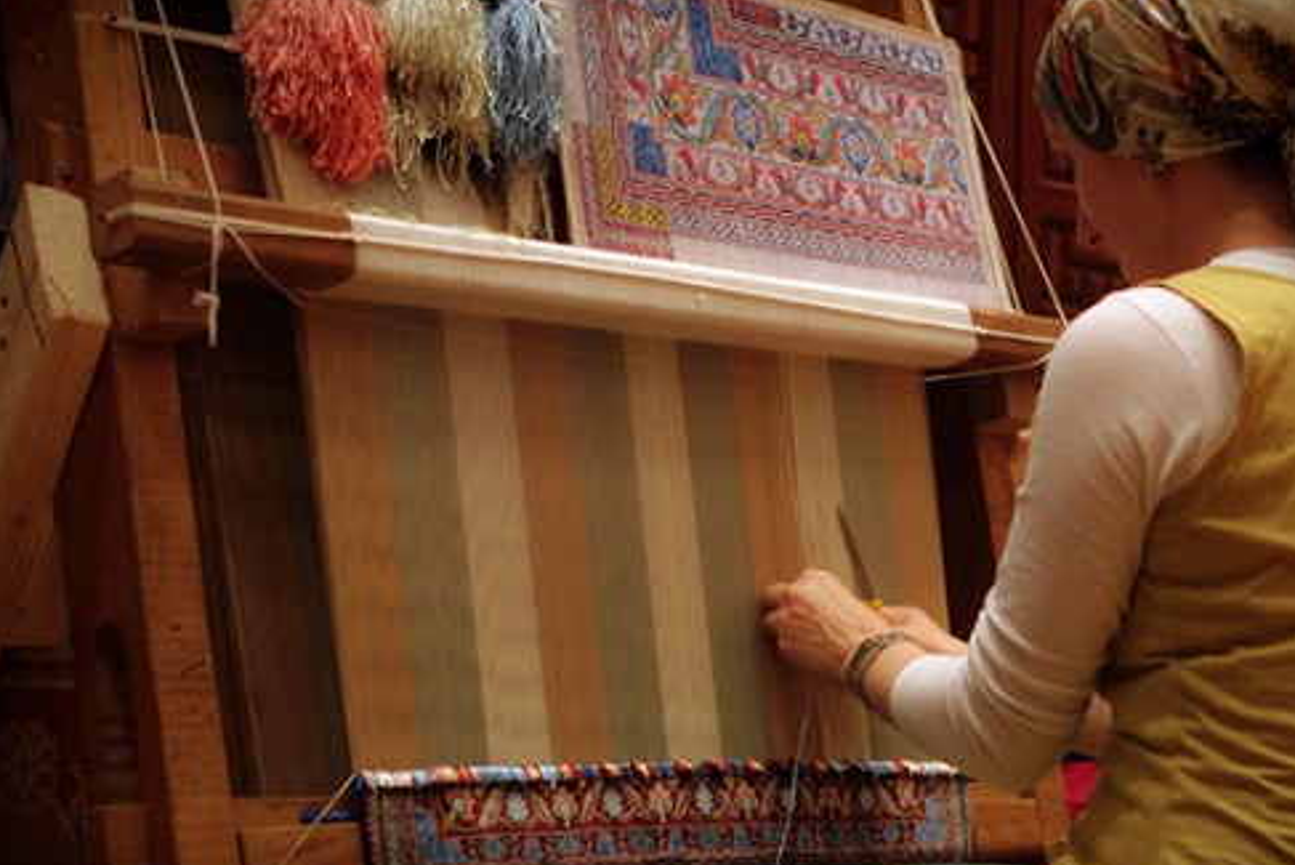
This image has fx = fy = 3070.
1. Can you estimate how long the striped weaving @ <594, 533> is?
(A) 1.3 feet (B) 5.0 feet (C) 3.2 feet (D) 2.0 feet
(D) 2.0 feet
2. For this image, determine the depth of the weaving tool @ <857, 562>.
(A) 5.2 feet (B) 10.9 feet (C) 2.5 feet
(B) 10.9 feet
